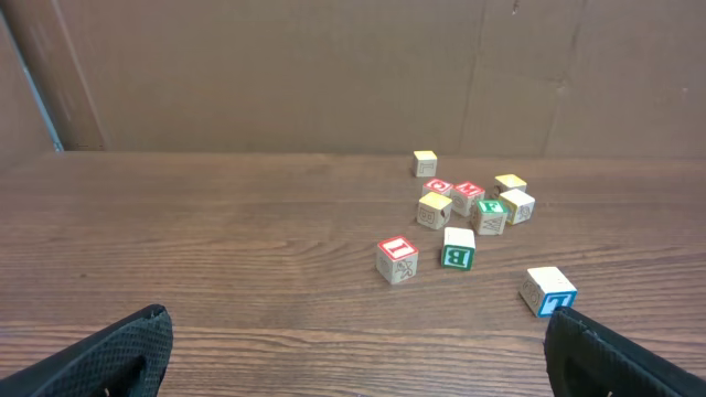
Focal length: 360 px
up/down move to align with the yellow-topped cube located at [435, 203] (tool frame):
down: 116 mm
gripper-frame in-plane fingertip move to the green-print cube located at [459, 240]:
right: 105 mm and down: 123 mm
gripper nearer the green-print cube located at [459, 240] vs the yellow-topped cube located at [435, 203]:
the green-print cube
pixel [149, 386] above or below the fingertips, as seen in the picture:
below
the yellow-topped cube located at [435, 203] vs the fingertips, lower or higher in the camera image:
higher
